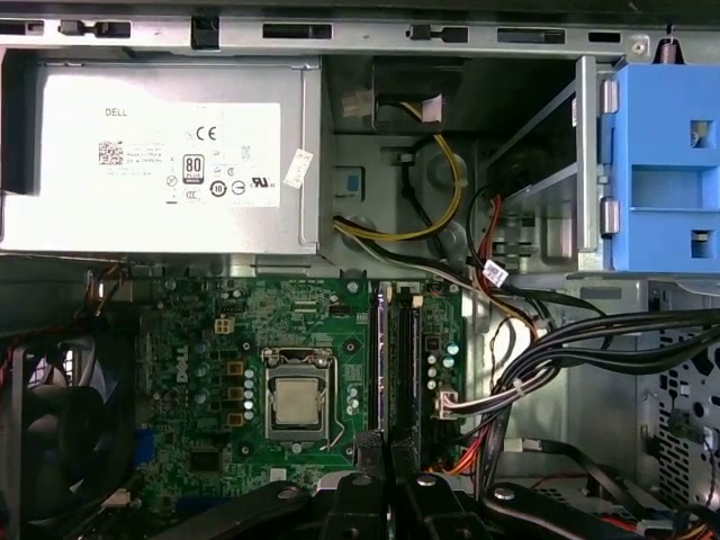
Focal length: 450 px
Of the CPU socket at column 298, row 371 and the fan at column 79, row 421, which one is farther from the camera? The CPU socket.
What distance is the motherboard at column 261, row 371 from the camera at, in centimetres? Approximately 31.8 centimetres.
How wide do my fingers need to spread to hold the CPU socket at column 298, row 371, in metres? Approximately 0.045 metres.
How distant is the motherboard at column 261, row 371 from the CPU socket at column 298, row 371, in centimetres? Approximately 2.7 centimetres.
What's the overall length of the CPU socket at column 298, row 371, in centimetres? Approximately 6.6 centimetres.
